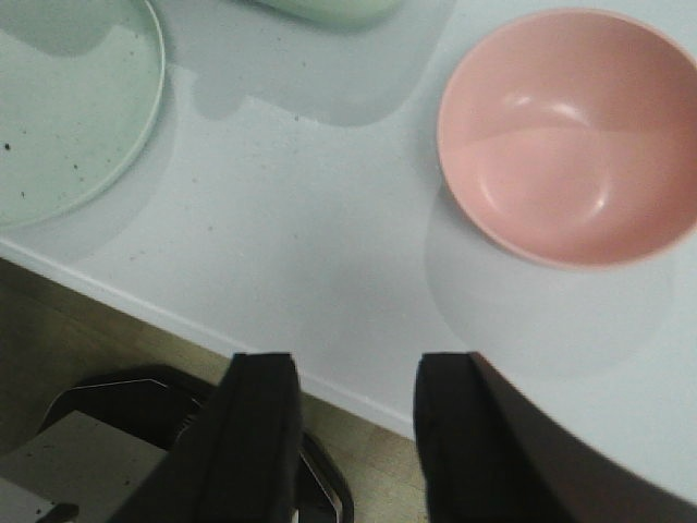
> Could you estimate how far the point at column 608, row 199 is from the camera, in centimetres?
28.4 cm.
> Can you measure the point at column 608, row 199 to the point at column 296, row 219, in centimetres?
16.7 cm.
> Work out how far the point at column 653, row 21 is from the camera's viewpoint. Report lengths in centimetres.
32.8 cm.
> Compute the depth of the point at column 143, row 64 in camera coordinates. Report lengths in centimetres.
32.2 cm.
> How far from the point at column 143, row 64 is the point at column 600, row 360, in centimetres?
30.8 cm.
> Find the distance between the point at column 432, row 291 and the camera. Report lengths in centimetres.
29.5 cm.
